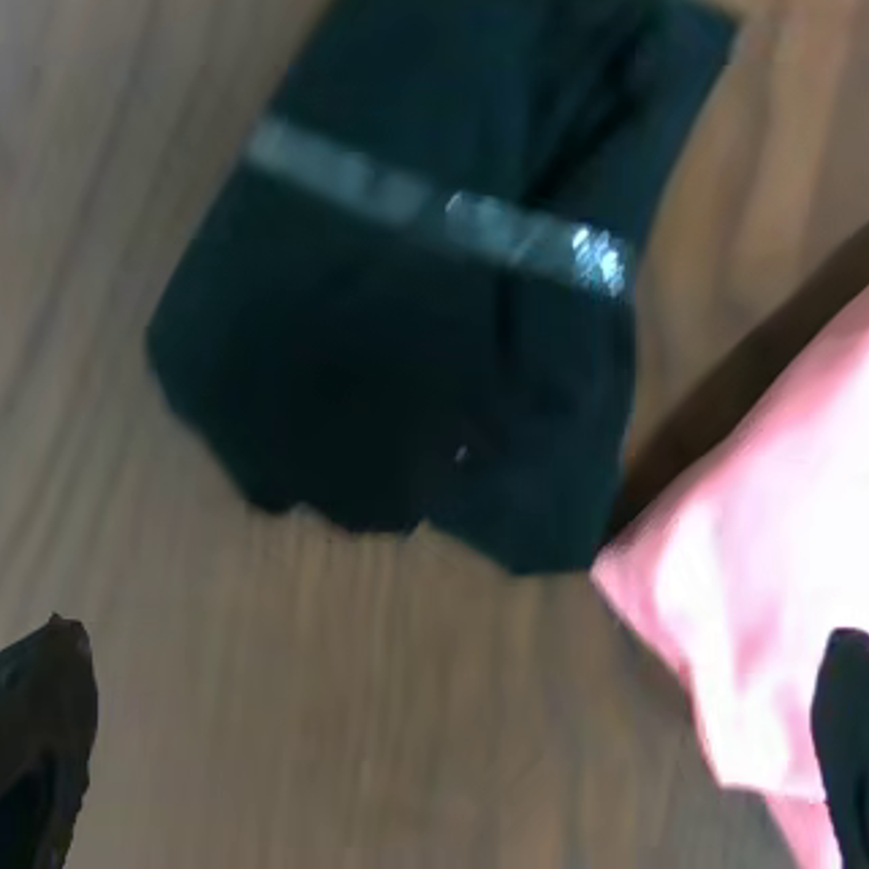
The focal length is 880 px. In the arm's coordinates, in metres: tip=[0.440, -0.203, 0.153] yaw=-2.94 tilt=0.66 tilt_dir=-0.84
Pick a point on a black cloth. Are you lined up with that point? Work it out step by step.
Black cloth: at (397, 378)
Spot straight below the gripper: (651, 582)
Error right in the image ≈ -0.061 m
Error up in the image ≈ 0.051 m
Image right, in the arm's axes = (cos(yaw), sin(yaw)) = (cos(-2.94), sin(-2.94)) = (-0.980, -0.200)
Image up, in the arm's axes = (-sin(yaw), cos(yaw)) = (0.200, -0.980)
Move = error right × image right + error up × image up = -0.061 × (-0.980, -0.200) + 0.051 × (0.200, -0.980) = (0.070, -0.038) m
Goal = tip + move = (0.440, -0.203) + (0.070, -0.038) = (0.510, -0.241) m
Length of the move = √(0.070² + (-0.038)²) = 0.080 m
Lined up (within 0.02 m)? 0.080 ≥ 0.02, so no
